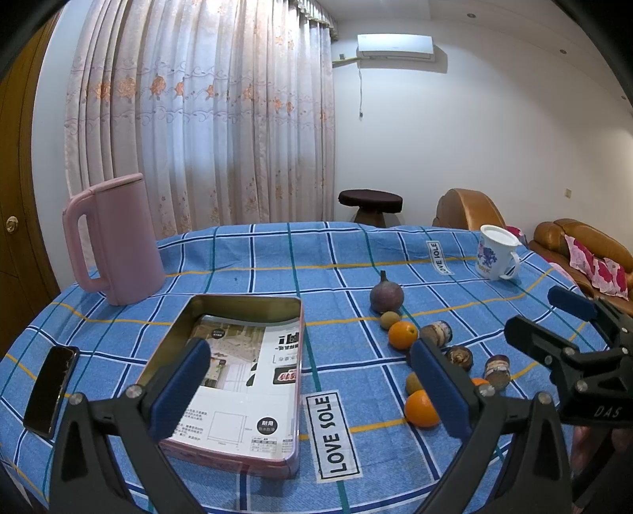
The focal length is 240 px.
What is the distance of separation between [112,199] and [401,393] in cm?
46.7

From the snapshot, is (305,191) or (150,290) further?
(305,191)

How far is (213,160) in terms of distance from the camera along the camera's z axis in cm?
111.2

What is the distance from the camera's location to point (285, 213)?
1.853 meters

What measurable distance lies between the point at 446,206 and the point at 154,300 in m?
1.918

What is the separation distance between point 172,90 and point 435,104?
235.6 centimetres

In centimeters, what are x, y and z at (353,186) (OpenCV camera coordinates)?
(48.3, -93.2, 252.5)

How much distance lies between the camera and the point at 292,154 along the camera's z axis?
178.5 cm

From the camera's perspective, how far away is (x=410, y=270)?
1.459 ft

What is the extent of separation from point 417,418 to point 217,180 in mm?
1373

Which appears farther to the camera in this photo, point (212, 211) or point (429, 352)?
point (212, 211)

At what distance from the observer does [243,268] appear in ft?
1.445

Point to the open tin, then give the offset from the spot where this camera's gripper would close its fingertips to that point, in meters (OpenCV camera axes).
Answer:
[190, 316], offset (-0.154, 0.025, 0.151)

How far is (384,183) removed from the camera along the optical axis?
2.404 m

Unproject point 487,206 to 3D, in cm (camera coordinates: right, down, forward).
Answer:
(110.4, -40.0, 116.9)

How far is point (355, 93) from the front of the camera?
204.7cm

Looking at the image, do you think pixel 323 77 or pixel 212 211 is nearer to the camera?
pixel 212 211

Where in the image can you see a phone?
(52, 390)

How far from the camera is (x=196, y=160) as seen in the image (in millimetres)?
1060
